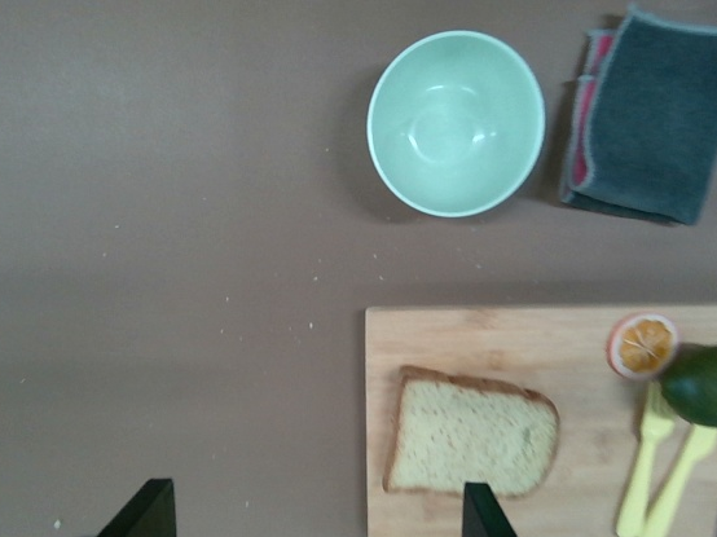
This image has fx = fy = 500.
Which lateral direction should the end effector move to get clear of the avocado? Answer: left
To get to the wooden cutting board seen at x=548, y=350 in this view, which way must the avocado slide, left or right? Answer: left
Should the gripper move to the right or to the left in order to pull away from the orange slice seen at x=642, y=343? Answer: left
